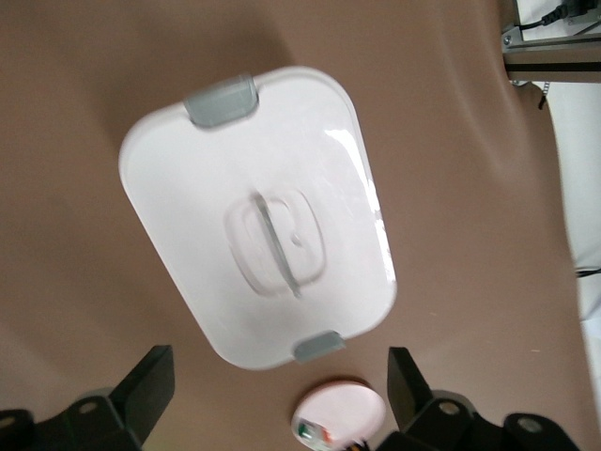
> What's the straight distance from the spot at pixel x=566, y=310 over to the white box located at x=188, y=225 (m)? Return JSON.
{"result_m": 0.777}
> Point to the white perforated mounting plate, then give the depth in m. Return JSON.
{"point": null, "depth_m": null}
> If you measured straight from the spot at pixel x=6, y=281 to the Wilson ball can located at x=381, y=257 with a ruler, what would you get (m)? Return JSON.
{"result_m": null}
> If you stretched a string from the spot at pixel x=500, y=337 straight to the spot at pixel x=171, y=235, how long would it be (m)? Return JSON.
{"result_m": 0.686}
